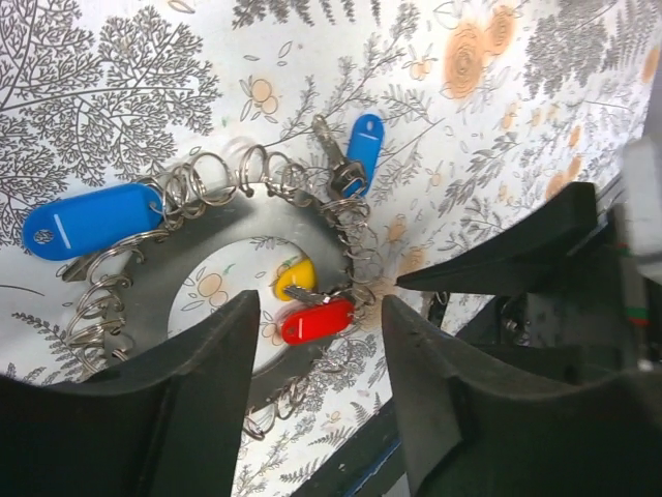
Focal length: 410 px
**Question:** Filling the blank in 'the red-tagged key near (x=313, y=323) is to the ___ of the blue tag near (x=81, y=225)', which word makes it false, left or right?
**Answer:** left

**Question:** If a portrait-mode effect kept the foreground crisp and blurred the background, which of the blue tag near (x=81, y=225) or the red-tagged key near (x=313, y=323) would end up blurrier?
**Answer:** the red-tagged key

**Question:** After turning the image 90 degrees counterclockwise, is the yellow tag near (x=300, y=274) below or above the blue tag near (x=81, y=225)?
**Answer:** above

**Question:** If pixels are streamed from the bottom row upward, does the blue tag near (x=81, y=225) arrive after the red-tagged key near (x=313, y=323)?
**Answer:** yes

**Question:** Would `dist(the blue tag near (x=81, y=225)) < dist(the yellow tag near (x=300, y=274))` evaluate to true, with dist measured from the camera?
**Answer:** yes

